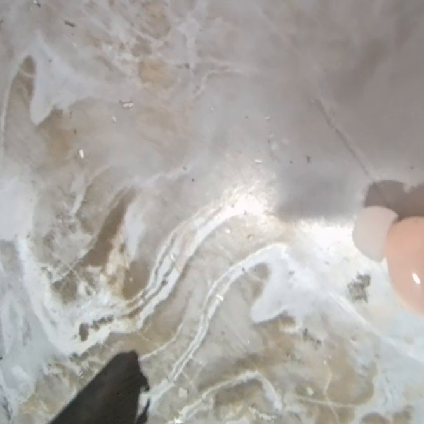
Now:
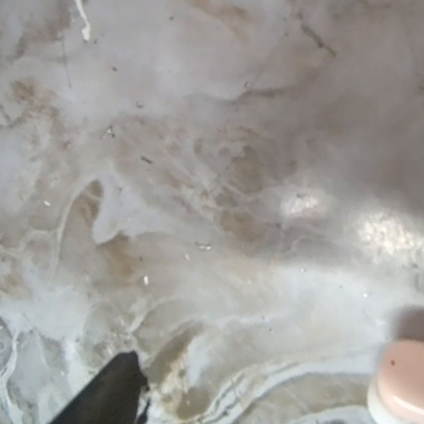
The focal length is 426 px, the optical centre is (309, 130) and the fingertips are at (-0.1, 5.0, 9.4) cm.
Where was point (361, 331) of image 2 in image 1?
[269, 161]
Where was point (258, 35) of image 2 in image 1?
out of view
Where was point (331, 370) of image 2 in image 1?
[249, 210]
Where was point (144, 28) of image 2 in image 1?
out of view
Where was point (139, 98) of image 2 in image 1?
out of view
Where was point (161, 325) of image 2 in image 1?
[99, 199]
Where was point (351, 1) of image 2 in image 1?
out of view
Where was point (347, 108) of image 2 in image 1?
out of view
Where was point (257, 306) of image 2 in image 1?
[178, 156]
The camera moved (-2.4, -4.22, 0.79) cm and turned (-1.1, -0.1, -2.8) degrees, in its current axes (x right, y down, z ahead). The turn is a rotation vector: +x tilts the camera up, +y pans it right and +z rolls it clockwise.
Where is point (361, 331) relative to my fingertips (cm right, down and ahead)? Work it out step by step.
Same point in image 1: (269, 161)
Lens distortion: small
Corrected for the turn = (269, 161) rotated by (1.1, 0.1, 2.8) degrees = (269, 151)
Shift in y = 151 − 331 = -180 px
Pixels from centre = 151 − 130 = 21 px
Depth = (focal length × move down − pixels from centre × move ahead) ÷ shift = (426 × (-4.22) − 21 × 0.79) ÷ (-180) = (-1797.72 − 16.59) ÷ (-180) = -1814.31 ÷ (-180) = 10.1 cm
Right of the camera ≈ 1.2 cm
Down from the camera ≈ 4.5 cm
Offset = (right, down, depth) − fingertips = (1.2, 4.5, 10.1) − (-0.1, 5.0, 9.4) = (1.3, -0.5, 0.7) cm
If I closed now, would that point be between the fingertips? maybe
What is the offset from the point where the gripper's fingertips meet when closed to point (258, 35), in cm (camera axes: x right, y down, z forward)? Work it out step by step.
Same point in image 1: out of view, so can't triangulate
Estimated depth ≈ 9.2 cm
Right of the camera ≈ -1.1 cm
Down from the camera ≈ -1.9 cm
Offset = (right, down, depth) − fingertips = (-1.1, -1.9, 9.2) − (-0.1, 5.0, 9.4) = (-1.0, -6.9, -0.2) cm
If I closed now, would that point be between the fingertips? no
